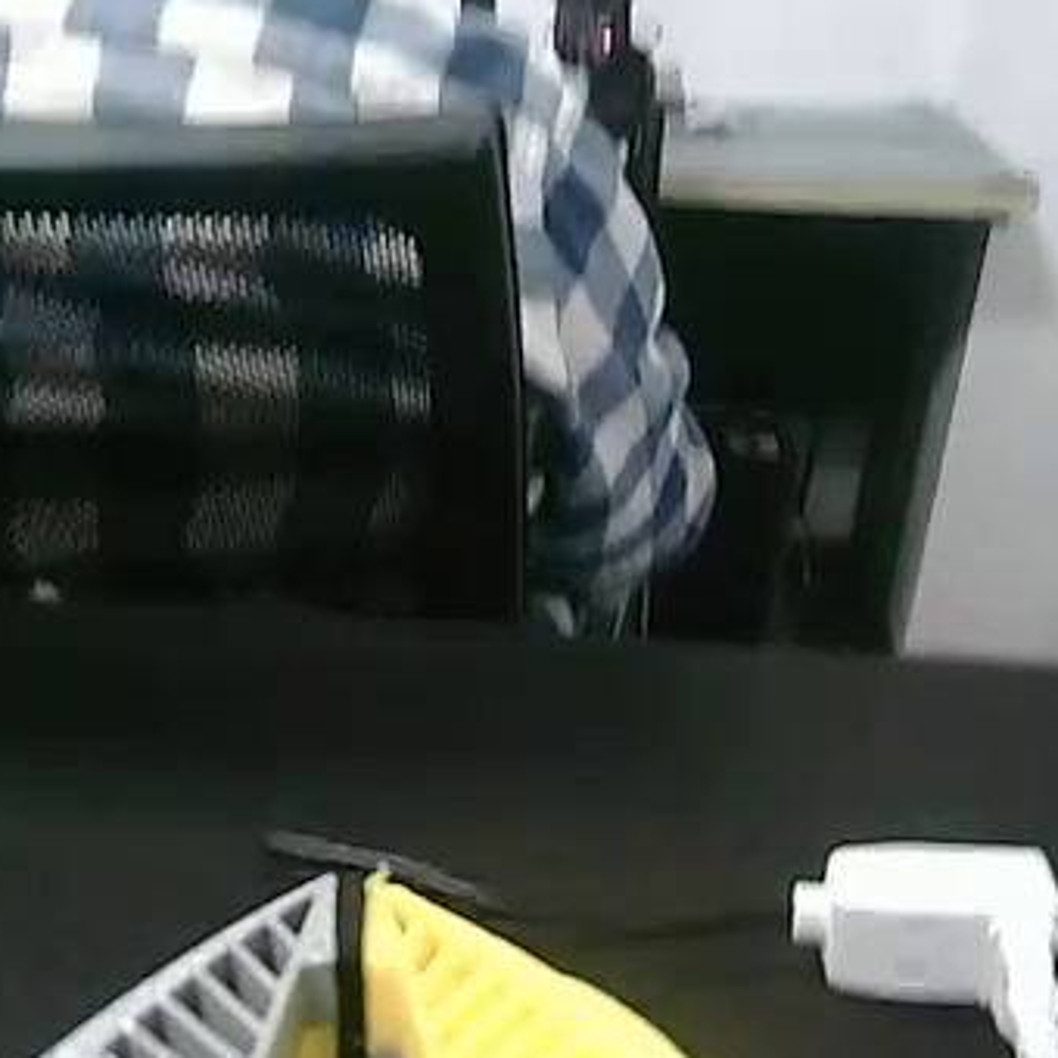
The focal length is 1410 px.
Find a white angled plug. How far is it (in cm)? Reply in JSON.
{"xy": [928, 928], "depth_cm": 31.0}
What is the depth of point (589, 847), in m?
0.365
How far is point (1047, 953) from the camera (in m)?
0.301
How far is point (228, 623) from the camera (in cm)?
46.9
